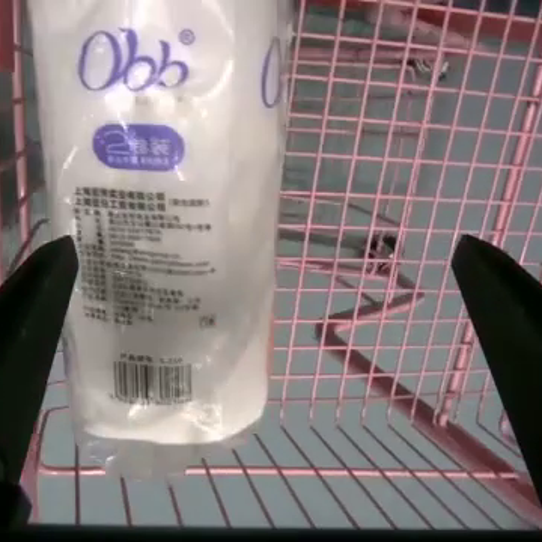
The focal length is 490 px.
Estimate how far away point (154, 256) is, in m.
0.151
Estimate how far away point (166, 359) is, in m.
0.161
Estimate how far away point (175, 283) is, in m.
0.153
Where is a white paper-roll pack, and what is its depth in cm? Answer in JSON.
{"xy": [160, 74], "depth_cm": 13.2}
